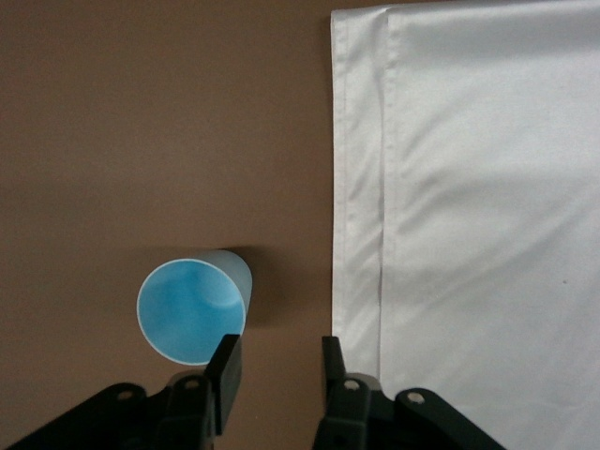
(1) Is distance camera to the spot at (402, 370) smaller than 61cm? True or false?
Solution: true
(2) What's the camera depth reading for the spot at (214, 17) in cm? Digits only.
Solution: 29.7
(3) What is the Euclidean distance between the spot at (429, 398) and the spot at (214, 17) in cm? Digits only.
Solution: 31.4
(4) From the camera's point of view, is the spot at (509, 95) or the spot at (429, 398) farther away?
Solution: spot at (509, 95)
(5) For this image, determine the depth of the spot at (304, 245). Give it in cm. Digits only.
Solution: 32.1
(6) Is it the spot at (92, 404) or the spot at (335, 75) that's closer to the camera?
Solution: spot at (92, 404)
